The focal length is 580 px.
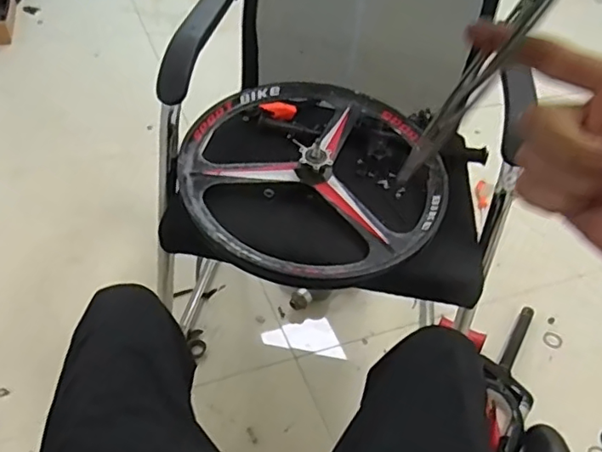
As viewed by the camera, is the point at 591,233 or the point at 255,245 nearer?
the point at 591,233

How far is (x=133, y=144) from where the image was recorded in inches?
62.10

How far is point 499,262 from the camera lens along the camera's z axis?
1465mm

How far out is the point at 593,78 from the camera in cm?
27.0

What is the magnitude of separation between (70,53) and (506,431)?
1.800 m

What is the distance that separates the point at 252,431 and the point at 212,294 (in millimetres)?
332

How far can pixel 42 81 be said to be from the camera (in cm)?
188.1

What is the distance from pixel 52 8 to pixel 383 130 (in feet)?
6.244

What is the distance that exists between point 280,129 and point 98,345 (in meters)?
0.519

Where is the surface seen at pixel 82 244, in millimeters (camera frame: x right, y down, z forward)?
(-512, 43, 1354)

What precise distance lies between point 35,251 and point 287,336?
61.8 cm

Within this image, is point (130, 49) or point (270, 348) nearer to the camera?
point (270, 348)

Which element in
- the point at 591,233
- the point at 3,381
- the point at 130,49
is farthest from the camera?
the point at 130,49

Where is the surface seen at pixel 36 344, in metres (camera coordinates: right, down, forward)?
(-0.553, 0.247, 1.207)

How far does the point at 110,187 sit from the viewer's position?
57.20 inches

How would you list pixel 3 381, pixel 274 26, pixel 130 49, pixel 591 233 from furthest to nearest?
pixel 274 26 → pixel 130 49 → pixel 3 381 → pixel 591 233

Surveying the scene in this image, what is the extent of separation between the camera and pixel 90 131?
164.8 cm

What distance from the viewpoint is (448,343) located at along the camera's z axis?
65.6 centimetres

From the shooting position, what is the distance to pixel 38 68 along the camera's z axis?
192.3 centimetres

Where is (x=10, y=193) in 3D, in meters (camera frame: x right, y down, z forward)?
(-0.729, -0.082, 1.452)

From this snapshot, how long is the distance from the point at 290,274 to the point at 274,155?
0.956 feet

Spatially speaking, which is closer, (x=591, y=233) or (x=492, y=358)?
(x=591, y=233)

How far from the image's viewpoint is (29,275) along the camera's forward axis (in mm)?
1304
